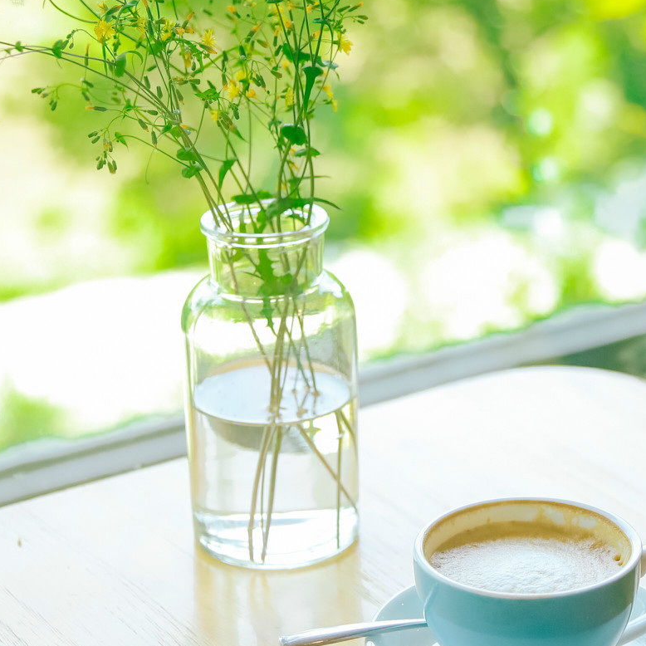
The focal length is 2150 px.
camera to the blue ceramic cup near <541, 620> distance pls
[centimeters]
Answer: approx. 91.3 centimetres
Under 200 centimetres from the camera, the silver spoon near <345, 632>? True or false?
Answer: true
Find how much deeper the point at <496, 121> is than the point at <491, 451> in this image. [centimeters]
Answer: approx. 39.2 centimetres
